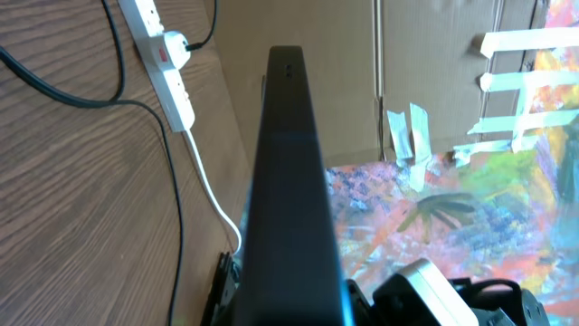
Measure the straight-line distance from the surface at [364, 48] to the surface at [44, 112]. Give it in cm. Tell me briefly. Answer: 74.1 cm or so.
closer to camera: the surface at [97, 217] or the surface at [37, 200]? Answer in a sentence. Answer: The nearer one is the surface at [37, 200].
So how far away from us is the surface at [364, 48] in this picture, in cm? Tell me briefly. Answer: 80.6 cm or so.
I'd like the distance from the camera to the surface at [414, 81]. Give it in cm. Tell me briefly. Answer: Somewhere near 85.2 cm.
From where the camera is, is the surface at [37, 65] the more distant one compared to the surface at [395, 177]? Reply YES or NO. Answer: NO
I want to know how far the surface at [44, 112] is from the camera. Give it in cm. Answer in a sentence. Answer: That's 26.1 cm.
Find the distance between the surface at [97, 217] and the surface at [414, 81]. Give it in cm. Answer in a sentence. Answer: I get 84.0 cm.
